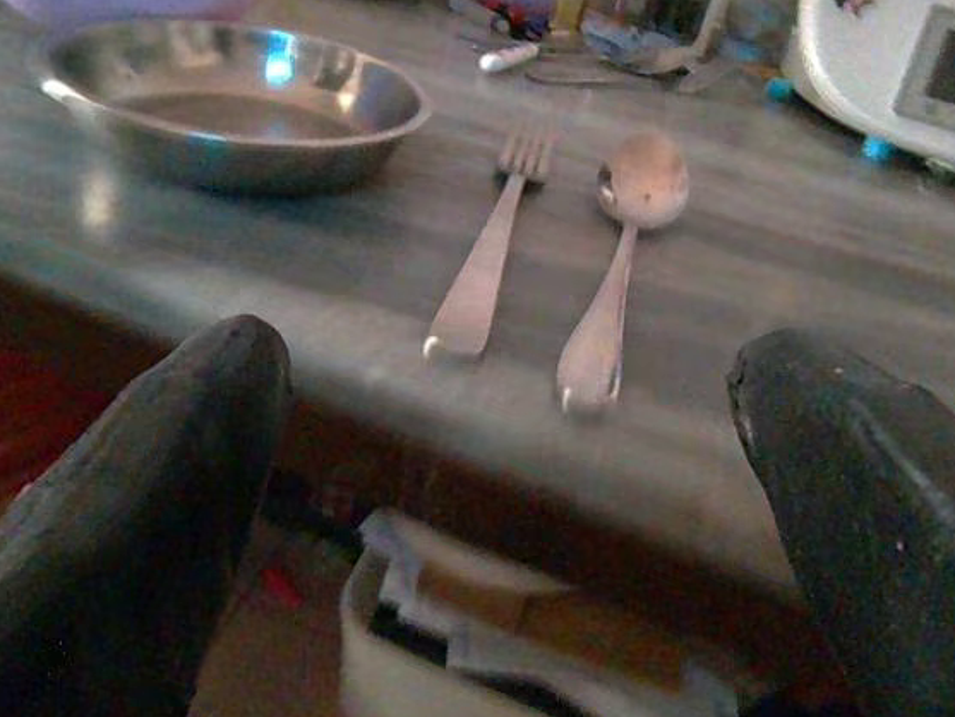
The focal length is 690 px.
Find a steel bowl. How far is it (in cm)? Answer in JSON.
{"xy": [222, 107], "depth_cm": 28.7}
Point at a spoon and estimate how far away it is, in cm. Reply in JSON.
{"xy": [643, 184], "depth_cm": 29.6}
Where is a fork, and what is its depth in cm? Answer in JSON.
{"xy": [465, 314], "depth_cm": 19.9}
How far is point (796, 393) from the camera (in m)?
0.082
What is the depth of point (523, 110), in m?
0.399
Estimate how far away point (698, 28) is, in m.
0.641
